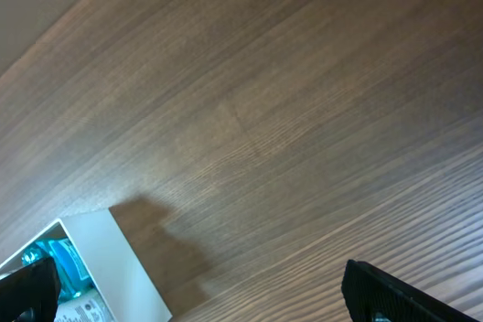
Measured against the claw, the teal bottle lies left.
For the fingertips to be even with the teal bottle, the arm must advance 18.3 cm.
